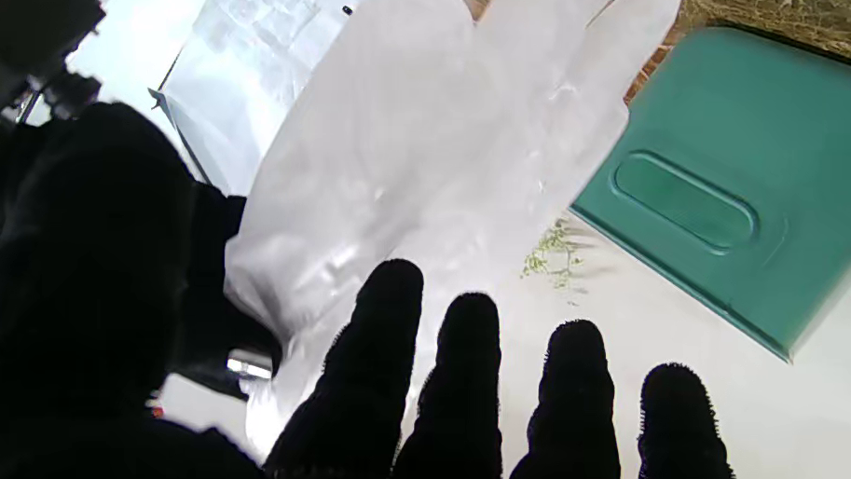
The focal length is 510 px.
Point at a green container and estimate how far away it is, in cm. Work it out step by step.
Pixel: (766, 164)
Endpoints: (676, 284), (834, 60)
Size in the image = √((834 − 676)² + (284 − 60)²) = 274 px
Actual size ≈ 14.4 cm
Depth = focal length × actual size / size in the image = 510 × 14.4 / 274 = 26.8 cm
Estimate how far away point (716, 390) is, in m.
0.57
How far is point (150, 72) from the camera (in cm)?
254.5
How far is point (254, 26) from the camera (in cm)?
218.4
